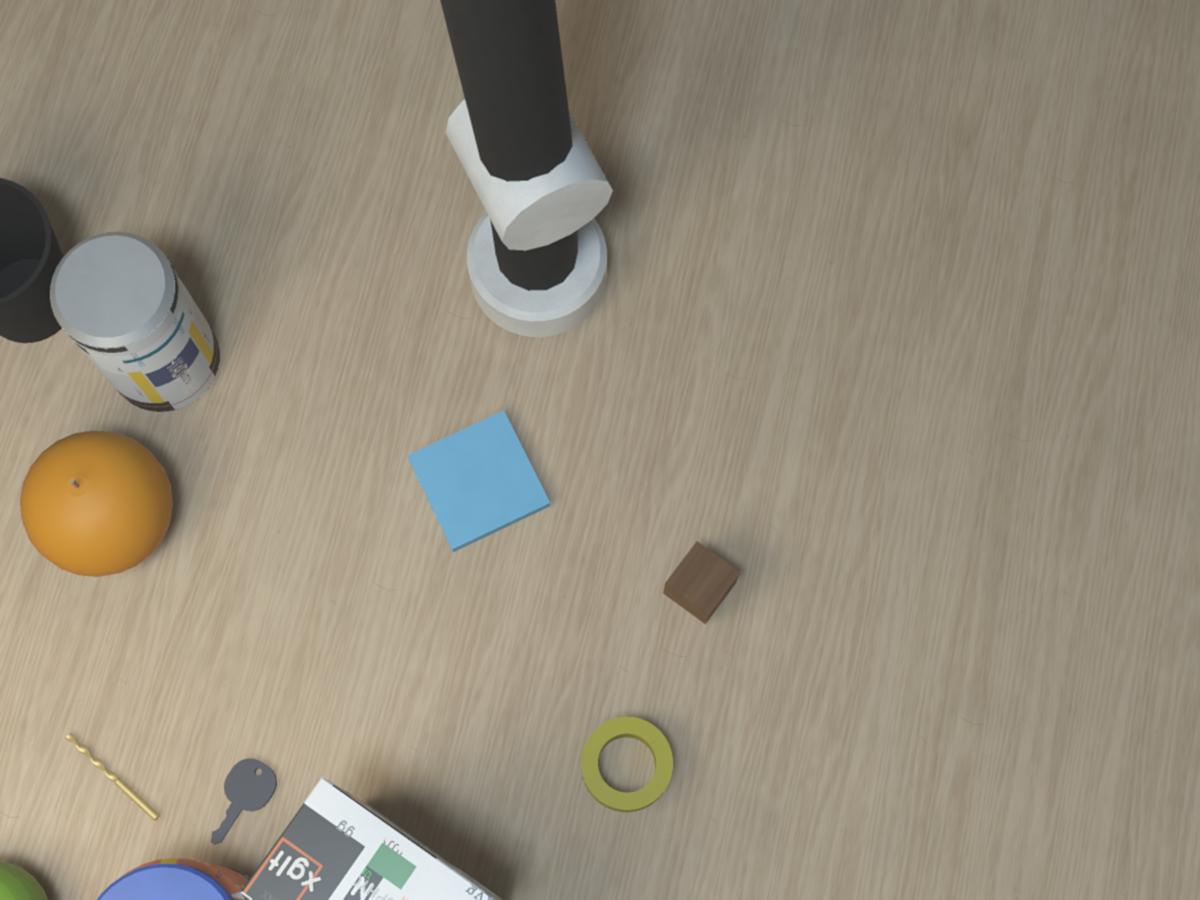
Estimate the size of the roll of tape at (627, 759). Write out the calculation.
Real span: about 5.1 cm
Endpoints: (627, 717), (627, 811)
Span in pixels = 811 - 717 = 94 px
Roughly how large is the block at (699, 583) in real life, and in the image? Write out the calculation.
Real span: about 3.5 cm
Endpoints: (682, 607), (719, 557)
Span in pixels = sqrt((719 - 682)^2 + (607 - 557)^2) = 62 px
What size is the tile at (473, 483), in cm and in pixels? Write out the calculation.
Real span: about 6.2 cm
Endpoints: (430, 504), (526, 458)
Span in pixels = sqrt((526 - 430)^2 + (504 - 458)^2) = 106 px
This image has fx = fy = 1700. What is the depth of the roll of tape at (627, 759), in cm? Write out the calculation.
Distance = focal length * real span / span in pixels = 1700 * 5.1 / 94 = 92.2 cm
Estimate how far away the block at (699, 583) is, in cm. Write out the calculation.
Distance = focal length * real span / span in pixels = 1700 * 3.5 / 62 = 96.0 cm
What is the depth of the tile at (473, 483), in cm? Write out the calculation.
Distance = focal length * real span / span in pixels = 1700 * 6.2 / 106 = 99.4 cm
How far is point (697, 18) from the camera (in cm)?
108.0
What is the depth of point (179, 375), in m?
0.961
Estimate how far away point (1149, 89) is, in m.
1.066
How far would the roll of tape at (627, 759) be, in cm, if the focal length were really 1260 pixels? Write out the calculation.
Distance = focal length * real span / span in pixels = 1260 * 5.1 / 94 = 68.4 cm
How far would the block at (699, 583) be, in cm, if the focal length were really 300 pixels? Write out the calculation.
Distance = focal length * real span / span in pixels = 300 * 3.5 / 62 = 16.9 cm
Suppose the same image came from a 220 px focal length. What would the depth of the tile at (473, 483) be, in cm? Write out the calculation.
Distance = focal length * real span / span in pixels = 220 * 6.2 / 106 = 12.9 cm
